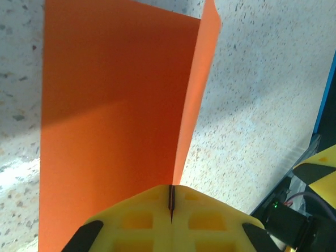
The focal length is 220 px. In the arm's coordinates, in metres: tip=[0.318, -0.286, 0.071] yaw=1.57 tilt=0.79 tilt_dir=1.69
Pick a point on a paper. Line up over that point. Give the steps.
Paper: pixel (113, 93)
Going straight down, the gripper lands at: (104, 147)
Error right in the picture ≈ 0.009 m
Error up in the picture ≈ 0.032 m
Picture right, in the arm's axes = (cos(yaw), sin(yaw)) = (cos(1.57), sin(1.57)) = (0.001, 1.000)
Picture up, in the arm's axes = (-sin(yaw), cos(yaw)) = (-1.000, 0.001)
Move = error right × picture right + error up × picture up = 0.009 × (0.001, 1.000) + 0.032 × (-1.000, 0.001) = (-0.032, 0.009) m
Target = tip + move = (0.318, -0.286) + (-0.032, 0.009) = (0.286, -0.277) m
Distance to move = √((-0.032)² + 0.009²) = 0.033 m
Already lined up (within 0.02 m)? 0.033 ≥ 0.02, so no
